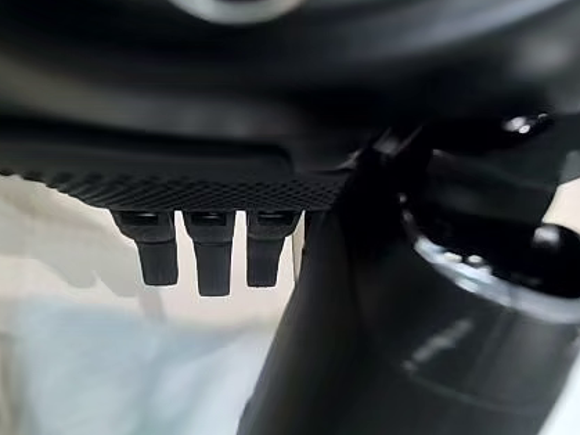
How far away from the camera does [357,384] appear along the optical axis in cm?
6.0

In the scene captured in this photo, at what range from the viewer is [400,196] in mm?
63

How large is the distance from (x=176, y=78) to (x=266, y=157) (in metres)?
0.02

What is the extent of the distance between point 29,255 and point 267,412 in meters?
0.15

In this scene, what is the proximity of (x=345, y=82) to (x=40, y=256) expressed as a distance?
179mm

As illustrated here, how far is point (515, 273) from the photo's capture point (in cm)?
6.4

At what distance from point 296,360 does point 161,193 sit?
41 mm

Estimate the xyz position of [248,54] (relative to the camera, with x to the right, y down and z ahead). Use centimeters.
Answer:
(-0.5, -1.8, 4.8)

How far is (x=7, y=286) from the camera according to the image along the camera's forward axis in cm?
16.7

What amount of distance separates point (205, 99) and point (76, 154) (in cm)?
2.4

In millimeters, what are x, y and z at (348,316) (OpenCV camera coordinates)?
(8, 15, 61)

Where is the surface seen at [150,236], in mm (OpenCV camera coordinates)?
(-43, 6, 125)

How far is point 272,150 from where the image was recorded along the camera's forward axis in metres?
0.06

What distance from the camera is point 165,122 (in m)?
0.06

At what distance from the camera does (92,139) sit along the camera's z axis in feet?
0.19

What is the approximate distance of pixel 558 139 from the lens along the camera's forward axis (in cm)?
6.0

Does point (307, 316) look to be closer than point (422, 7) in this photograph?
No

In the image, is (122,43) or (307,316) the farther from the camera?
(307,316)

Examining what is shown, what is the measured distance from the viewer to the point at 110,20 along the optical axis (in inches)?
1.77
